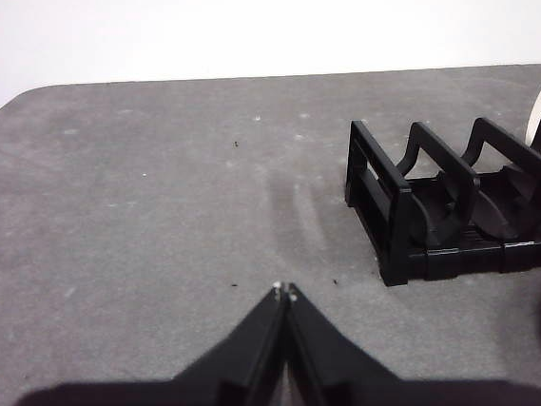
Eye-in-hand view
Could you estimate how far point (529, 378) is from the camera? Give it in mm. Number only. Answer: 234
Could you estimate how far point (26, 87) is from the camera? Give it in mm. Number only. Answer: 750
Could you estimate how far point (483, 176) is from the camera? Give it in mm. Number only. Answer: 398
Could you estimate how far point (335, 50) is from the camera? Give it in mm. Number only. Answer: 764
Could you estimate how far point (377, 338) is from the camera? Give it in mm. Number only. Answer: 263
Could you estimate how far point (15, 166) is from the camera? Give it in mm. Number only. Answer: 480
